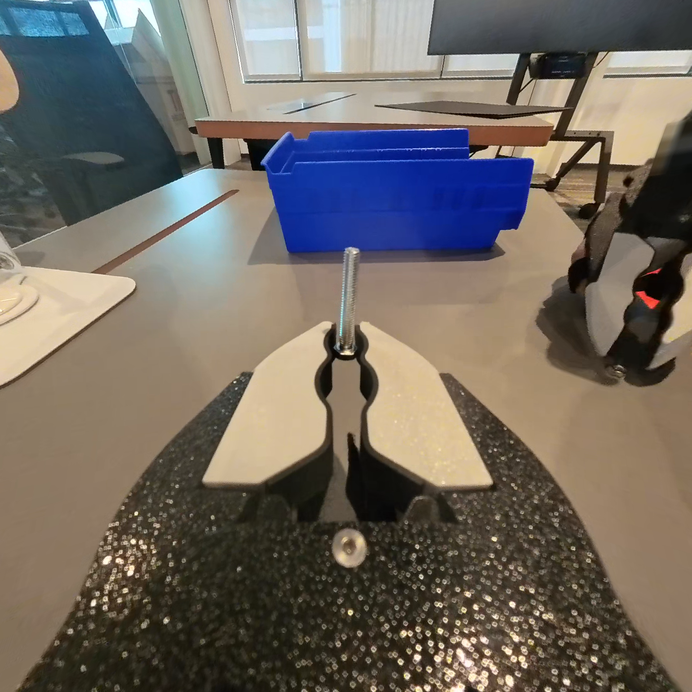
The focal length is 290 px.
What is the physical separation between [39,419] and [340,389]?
20.7 cm

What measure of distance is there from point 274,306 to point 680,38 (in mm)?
3015

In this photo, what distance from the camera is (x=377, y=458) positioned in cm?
6.9

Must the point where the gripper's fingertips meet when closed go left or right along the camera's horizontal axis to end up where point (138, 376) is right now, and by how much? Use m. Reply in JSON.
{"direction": "left", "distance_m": 0.162}

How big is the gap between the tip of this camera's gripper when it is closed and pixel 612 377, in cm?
21.7

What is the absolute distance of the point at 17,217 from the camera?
2.214m

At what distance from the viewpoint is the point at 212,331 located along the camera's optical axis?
0.265m

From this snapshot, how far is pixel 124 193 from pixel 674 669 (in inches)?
50.45

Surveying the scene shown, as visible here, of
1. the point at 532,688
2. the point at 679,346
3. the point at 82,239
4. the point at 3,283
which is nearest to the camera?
the point at 532,688

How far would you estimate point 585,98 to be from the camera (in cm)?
276.2

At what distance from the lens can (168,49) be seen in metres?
2.961

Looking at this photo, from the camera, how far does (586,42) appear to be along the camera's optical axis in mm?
1773

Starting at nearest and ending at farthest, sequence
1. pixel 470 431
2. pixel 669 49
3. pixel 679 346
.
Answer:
pixel 470 431, pixel 679 346, pixel 669 49

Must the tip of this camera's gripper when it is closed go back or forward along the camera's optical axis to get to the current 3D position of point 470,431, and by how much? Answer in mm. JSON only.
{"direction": "back", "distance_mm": 68}

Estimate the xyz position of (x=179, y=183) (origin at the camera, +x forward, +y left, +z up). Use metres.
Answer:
(0.626, 0.359, 0.349)

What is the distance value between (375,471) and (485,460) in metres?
0.026

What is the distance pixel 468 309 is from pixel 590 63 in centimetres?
278.1

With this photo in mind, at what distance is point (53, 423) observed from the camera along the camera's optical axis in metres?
0.197

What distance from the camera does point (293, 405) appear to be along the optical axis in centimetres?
8.3

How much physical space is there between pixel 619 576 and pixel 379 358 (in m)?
0.156

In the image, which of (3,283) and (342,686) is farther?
(3,283)

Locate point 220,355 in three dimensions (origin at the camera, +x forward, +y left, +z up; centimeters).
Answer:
(24.1, 10.4, -0.8)

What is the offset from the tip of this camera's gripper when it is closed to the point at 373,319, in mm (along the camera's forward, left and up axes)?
(131, -26, 16)

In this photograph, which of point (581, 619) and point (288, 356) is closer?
point (581, 619)

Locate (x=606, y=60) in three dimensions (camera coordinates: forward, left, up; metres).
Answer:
(2.584, -2.318, 2.546)

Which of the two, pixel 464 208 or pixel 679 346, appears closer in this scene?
pixel 679 346

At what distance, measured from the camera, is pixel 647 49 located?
1.743 m
